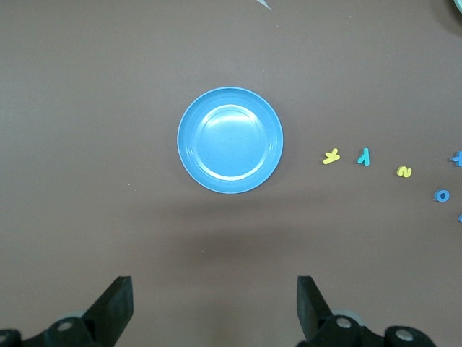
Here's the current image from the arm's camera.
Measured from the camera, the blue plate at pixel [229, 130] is 21.1 inches away.
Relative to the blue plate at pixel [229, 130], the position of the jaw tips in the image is lower.
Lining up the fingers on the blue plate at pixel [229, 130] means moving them 0.1 inches to the right and 4.6 inches up.
